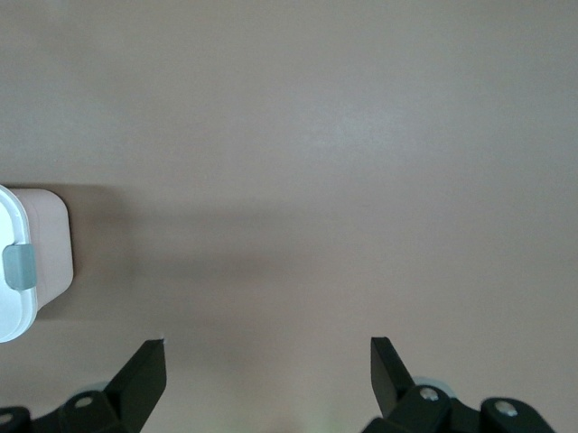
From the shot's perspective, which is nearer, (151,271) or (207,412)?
(151,271)

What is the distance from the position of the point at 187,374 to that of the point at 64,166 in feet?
1.461

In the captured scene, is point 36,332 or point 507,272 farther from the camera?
point 36,332

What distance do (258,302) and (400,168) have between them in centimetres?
34.8

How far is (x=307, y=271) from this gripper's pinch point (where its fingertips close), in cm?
47.0

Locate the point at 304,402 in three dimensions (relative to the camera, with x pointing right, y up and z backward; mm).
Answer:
(26, -358, -672)

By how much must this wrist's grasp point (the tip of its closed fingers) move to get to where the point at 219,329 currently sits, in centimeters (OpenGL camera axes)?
(-12.3, -15.0, -48.8)

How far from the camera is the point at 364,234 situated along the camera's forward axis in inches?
24.30

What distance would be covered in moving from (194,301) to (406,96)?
1.702 ft

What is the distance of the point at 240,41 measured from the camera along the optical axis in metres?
0.572

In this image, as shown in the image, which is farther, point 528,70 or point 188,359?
point 188,359

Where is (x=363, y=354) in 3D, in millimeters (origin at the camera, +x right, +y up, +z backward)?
(135, -255, -652)

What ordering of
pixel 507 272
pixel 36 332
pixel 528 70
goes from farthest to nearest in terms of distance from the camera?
1. pixel 36 332
2. pixel 507 272
3. pixel 528 70

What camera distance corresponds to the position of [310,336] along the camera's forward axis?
649 mm

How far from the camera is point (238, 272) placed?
634mm

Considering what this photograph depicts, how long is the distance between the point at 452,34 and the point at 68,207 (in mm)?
721

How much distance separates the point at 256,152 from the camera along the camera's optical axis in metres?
0.600

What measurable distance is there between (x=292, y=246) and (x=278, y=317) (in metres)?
0.136

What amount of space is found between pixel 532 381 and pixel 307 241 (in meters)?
0.502

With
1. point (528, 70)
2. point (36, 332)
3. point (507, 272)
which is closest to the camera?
point (528, 70)

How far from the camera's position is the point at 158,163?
60.8cm

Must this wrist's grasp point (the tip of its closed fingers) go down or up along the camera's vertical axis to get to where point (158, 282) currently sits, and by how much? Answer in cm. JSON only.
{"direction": "down", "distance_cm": 6.0}

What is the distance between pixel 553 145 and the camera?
58.4 cm

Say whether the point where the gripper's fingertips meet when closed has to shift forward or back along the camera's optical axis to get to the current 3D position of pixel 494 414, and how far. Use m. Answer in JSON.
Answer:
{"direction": "back", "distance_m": 0.071}

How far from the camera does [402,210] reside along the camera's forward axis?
60.9 cm

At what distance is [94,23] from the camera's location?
1.883ft

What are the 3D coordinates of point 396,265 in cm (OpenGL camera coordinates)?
(18.9, -8.5, -62.4)
